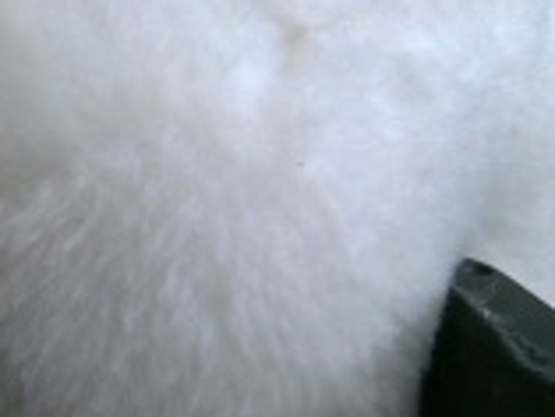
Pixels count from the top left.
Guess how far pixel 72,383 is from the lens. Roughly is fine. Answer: 9 cm from the camera.
